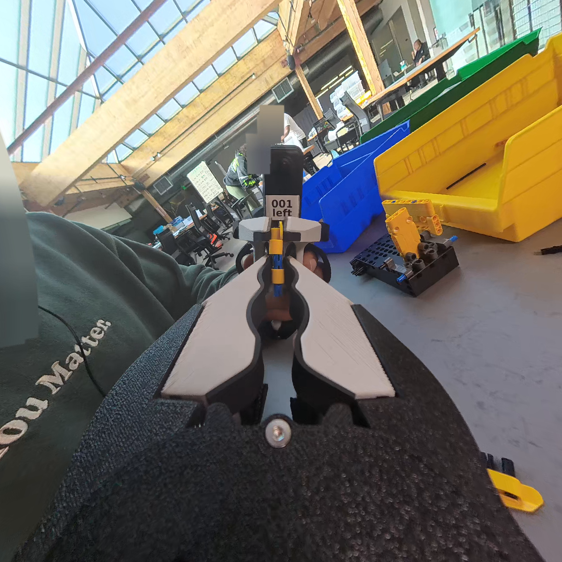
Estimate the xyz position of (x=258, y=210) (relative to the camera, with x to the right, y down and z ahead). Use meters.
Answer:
(-0.253, -0.806, 2.699)

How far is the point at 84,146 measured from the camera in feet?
14.064

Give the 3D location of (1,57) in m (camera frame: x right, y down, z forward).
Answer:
(-4.191, -3.352, 3.537)

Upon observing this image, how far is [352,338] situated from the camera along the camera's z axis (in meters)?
0.080

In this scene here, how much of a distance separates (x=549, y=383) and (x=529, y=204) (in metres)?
0.153

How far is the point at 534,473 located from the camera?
0.384 feet

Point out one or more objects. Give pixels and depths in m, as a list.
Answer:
- yellow bin [486, 188]: 0.318 m

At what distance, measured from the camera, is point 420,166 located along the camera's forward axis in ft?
1.208

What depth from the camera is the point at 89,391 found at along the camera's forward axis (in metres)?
0.207

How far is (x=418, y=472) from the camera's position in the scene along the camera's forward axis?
46 mm

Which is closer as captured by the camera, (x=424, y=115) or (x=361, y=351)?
(x=361, y=351)

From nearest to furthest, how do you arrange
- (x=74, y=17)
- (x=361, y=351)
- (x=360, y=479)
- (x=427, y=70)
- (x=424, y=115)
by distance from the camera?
1. (x=360, y=479)
2. (x=361, y=351)
3. (x=424, y=115)
4. (x=427, y=70)
5. (x=74, y=17)

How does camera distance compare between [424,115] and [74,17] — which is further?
[74,17]

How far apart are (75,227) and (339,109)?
5476 mm

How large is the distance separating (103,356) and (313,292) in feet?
0.790

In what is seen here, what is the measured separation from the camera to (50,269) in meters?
0.263

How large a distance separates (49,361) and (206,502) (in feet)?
0.792

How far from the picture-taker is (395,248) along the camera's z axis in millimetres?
292
